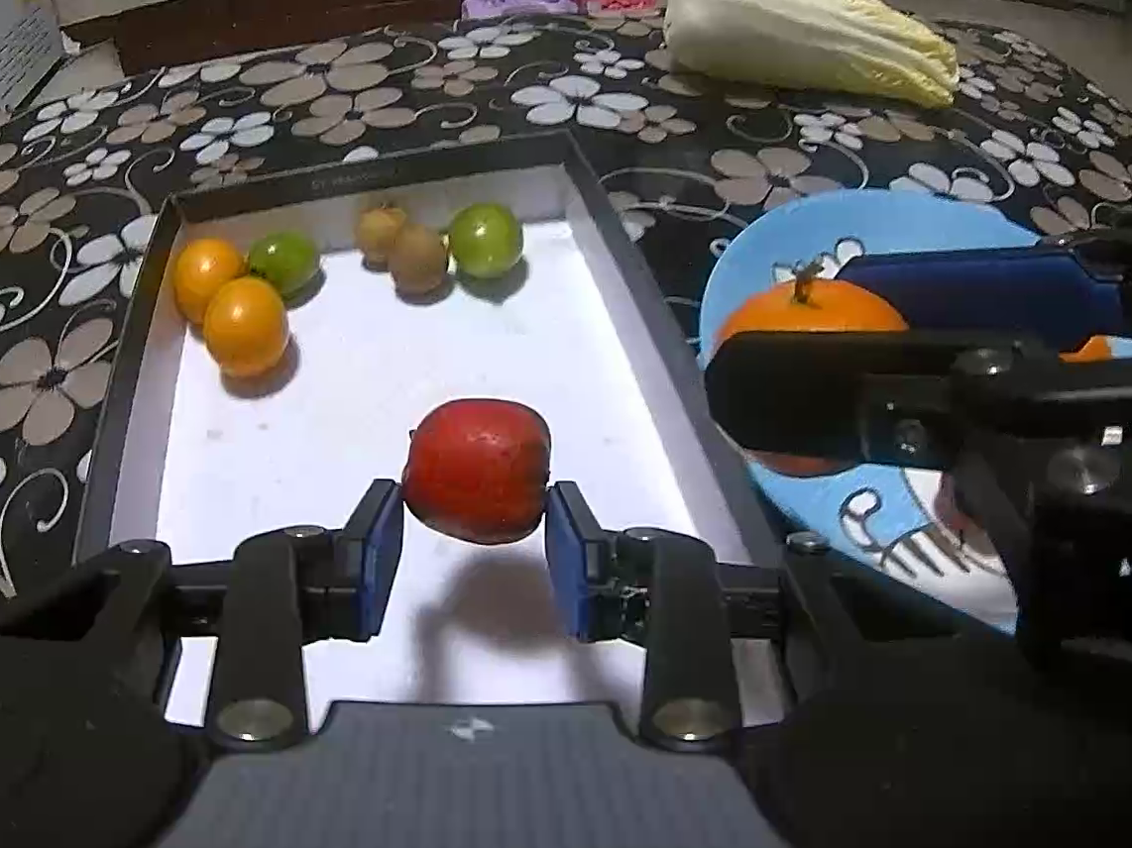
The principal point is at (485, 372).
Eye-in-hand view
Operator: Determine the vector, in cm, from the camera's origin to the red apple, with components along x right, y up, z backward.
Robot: 0.0, -2.8, -14.6
